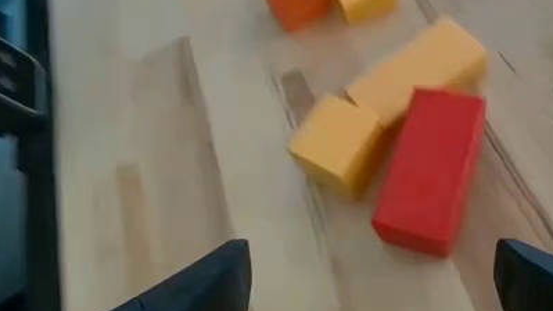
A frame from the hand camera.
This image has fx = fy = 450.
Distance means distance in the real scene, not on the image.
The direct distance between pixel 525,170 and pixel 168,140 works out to 18.0 cm.
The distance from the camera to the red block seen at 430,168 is 16.3 cm.
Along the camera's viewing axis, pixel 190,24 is 28.6 cm out.
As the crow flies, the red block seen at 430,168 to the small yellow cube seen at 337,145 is 3.9 cm.
